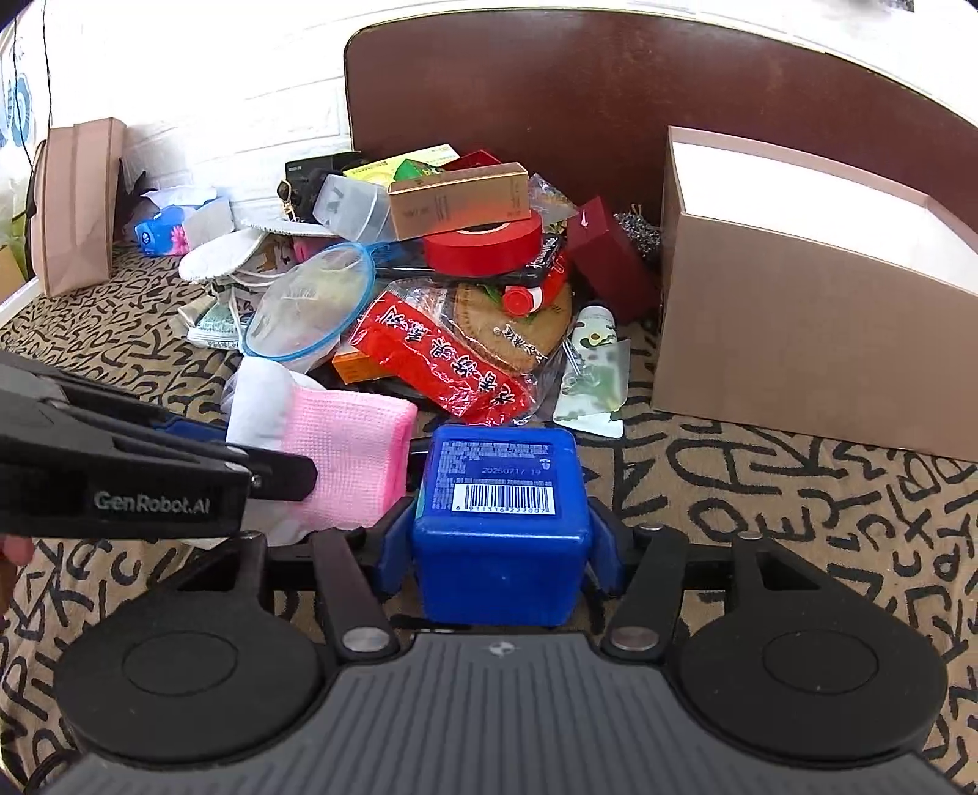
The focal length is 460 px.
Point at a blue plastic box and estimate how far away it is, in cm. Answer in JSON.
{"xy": [500, 539], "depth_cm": 11.1}
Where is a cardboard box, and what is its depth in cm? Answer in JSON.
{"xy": [487, 194], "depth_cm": 24.4}
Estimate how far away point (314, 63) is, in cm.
40.4
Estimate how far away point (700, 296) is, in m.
0.197
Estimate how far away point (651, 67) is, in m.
0.327
